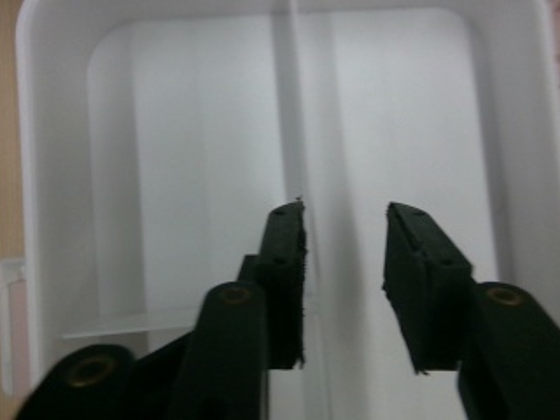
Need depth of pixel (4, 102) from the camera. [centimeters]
roughly 24.2 centimeters
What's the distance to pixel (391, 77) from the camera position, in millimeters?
roughly 144 millimeters
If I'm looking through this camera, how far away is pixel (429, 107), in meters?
roughly 0.145 meters
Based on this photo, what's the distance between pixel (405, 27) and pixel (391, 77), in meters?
roughly 0.020 meters
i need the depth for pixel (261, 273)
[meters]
roughly 0.076 meters
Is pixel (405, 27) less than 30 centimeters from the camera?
yes
